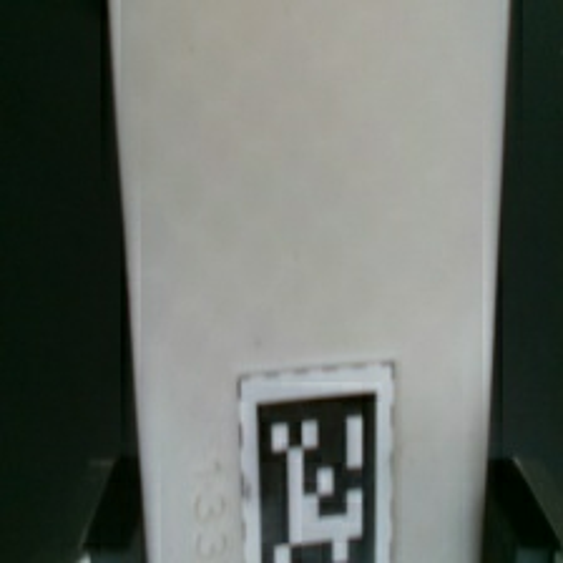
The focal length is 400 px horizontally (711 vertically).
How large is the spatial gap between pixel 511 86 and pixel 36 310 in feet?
0.922

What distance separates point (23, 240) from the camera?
0.227m

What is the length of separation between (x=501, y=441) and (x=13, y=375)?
300 mm

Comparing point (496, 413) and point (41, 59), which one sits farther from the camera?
point (496, 413)

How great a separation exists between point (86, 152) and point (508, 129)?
0.238 metres

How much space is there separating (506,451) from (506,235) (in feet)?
0.258

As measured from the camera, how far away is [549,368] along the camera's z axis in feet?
0.808

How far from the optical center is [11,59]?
0.213 meters

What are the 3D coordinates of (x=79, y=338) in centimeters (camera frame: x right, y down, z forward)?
(-12.2, 2.0, 23.5)

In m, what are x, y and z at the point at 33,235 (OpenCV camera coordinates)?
(-0.143, -0.013, 0.226)

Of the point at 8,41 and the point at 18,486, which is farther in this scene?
the point at 18,486

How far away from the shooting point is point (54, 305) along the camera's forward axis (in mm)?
232

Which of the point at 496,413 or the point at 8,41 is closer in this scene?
the point at 8,41

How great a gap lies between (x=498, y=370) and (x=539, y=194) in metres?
0.063

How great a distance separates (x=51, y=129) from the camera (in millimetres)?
219

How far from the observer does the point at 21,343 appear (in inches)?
9.23

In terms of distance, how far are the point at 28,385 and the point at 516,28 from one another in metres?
0.304

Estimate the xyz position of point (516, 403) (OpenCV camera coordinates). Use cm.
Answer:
(14.4, 4.4, 24.9)

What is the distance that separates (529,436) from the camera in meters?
0.252

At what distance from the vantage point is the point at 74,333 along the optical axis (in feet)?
0.770

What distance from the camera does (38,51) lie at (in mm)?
214
